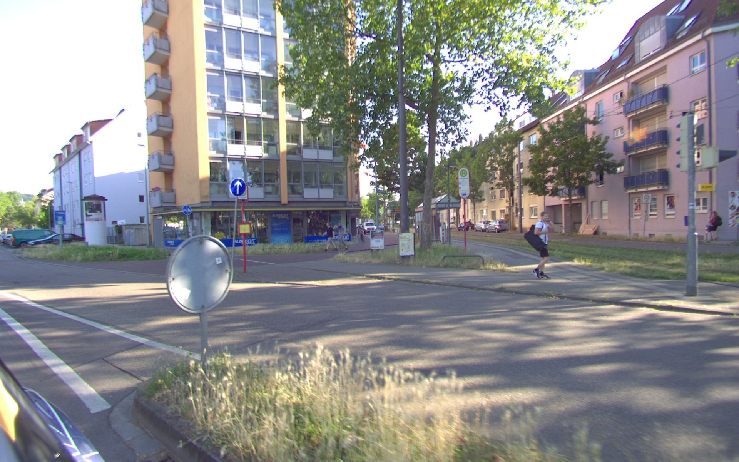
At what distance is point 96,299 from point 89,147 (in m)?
50.5

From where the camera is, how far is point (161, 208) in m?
28.4

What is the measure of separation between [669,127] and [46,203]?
98.7 metres

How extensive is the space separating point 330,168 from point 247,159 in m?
6.48

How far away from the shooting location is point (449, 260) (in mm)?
14088

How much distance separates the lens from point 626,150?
28751mm

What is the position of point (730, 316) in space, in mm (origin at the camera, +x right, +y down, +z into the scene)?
(5567, 1277, 5826)

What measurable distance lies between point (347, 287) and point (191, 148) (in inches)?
841

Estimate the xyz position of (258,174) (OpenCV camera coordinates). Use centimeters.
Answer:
(-759, -392, 2780)

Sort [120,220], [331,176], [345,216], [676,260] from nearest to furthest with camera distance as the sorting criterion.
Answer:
1. [676,260]
2. [331,176]
3. [345,216]
4. [120,220]

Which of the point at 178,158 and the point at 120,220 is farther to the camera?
the point at 120,220

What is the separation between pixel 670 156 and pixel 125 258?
3381 centimetres

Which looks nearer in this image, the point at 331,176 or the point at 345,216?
the point at 331,176

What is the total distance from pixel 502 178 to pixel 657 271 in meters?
38.0

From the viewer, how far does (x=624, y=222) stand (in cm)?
3001

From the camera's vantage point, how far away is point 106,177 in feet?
158

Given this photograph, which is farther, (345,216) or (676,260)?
(345,216)

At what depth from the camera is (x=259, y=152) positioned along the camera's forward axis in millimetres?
25962

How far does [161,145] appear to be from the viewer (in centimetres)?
3053

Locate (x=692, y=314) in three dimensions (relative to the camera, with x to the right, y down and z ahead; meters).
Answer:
(5.11, 1.28, 5.96)

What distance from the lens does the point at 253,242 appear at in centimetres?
2683

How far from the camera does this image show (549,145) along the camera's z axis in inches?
1341

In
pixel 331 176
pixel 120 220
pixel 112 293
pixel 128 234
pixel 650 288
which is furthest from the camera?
pixel 120 220
